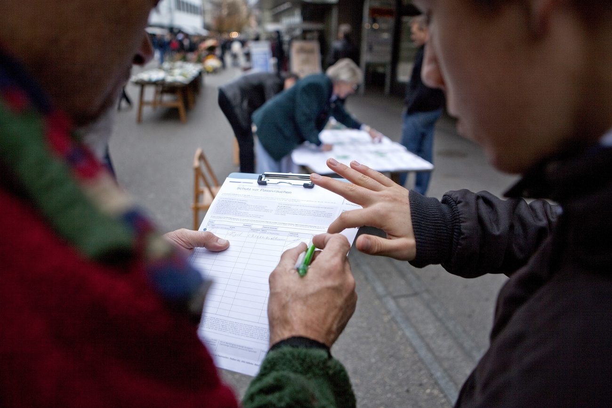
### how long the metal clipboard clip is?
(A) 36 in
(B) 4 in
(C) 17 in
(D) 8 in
(B) 4 in

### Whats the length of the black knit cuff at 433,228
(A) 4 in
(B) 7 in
(A) 4 in

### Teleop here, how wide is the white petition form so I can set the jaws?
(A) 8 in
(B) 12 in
(A) 8 in

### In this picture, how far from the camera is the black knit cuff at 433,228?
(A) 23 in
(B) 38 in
(A) 23 in

